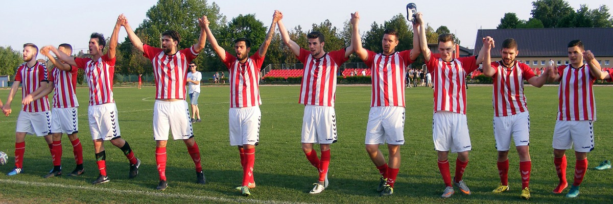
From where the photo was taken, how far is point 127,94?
33.2m

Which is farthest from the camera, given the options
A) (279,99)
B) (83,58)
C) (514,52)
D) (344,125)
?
(279,99)

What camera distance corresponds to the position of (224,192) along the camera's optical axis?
6387 millimetres

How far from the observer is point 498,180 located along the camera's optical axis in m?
6.70

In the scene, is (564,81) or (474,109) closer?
(564,81)

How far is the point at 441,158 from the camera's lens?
6.11 metres

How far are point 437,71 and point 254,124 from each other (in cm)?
245

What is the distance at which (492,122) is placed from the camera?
1340 cm

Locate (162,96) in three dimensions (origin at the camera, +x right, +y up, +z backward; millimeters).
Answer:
(-1960, 73, -6578)

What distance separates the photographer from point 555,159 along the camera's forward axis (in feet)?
20.2

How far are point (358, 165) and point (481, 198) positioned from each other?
2.34 m

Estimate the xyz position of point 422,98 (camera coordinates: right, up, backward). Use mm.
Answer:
(5883, 194, -24516)

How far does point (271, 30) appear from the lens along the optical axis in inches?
259

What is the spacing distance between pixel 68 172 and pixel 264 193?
3.58 m

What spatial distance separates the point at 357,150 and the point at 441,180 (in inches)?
98.9

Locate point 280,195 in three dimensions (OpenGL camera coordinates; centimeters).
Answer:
(-33, -119, -616)

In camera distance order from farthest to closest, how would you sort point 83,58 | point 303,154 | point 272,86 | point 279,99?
point 272,86, point 279,99, point 303,154, point 83,58

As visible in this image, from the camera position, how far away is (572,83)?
19.5 ft

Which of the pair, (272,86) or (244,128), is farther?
(272,86)

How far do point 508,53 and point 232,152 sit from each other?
17.5 feet

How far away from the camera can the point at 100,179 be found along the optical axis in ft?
22.9

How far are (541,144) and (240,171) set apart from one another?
5914 millimetres

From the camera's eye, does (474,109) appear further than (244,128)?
Yes
